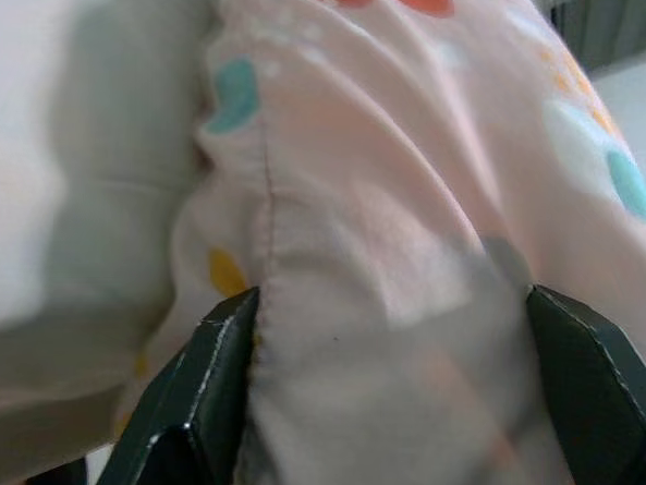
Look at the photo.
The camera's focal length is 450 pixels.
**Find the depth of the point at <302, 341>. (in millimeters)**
The range from the camera to the point at <302, 341> is 91mm.

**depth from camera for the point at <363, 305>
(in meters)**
The point at <363, 305> sits 0.090m from the camera.

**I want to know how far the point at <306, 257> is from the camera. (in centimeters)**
The camera is separated from the point at <306, 257> by 9.5cm.

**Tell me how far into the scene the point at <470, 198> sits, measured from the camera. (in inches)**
The estimated depth of the point at <470, 198> from the camera is 4.3in.

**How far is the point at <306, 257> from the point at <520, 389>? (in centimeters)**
The Euclidean distance from the point at <306, 257> to the point at <520, 389> measures 5.3cm.

